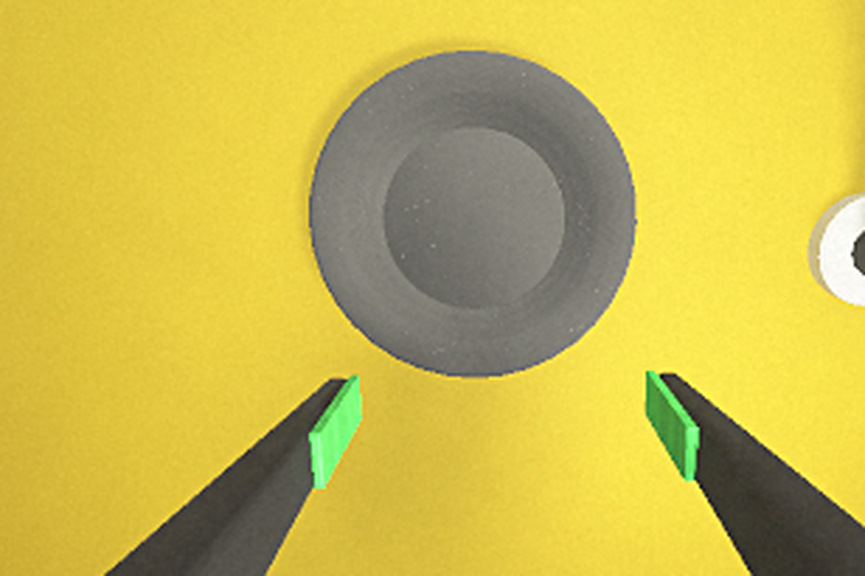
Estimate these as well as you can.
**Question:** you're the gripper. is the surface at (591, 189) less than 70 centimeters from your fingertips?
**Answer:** Yes.

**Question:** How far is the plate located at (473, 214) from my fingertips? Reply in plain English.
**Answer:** Measured from the fingertips, the plate located at (473, 214) is 31.7 centimeters away.

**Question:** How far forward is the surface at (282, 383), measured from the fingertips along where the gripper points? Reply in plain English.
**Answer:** The forward offset of the surface at (282, 383) from the gripper's fingertips along the gripper's axis is 31.8 centimeters.

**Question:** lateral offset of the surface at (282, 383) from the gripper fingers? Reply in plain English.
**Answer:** The left/right gap between the gripper fingers and the surface at (282, 383) measures 18.4 centimeters left.

